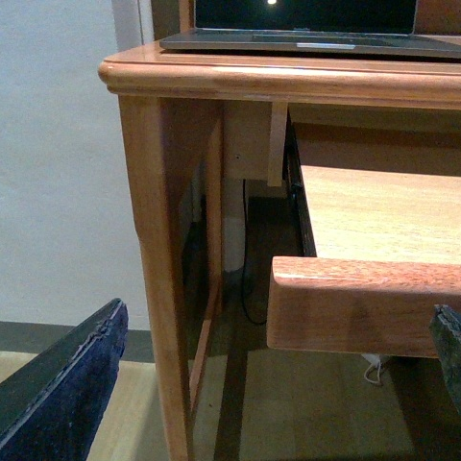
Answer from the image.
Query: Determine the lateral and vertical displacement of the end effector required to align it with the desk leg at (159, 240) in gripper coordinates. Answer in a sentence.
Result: Move the gripper 3.7 inches to the left and 5.2 inches down.
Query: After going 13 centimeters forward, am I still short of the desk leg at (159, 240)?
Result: yes
